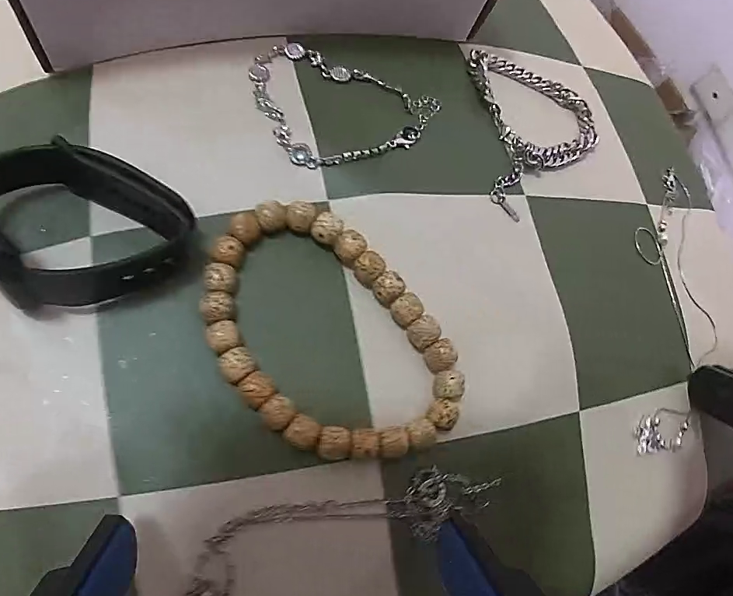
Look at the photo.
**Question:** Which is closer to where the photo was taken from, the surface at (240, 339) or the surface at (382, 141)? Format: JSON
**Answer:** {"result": "surface at (240, 339)"}

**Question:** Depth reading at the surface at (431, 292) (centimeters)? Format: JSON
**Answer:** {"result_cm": 15.3}

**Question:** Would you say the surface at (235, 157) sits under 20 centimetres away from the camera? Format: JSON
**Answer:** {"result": true}

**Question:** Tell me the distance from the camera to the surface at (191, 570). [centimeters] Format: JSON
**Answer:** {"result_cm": 11.2}

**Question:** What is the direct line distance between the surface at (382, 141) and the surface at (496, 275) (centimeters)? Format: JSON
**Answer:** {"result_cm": 6.1}

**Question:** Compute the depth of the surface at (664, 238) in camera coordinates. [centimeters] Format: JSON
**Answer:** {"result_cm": 19.1}

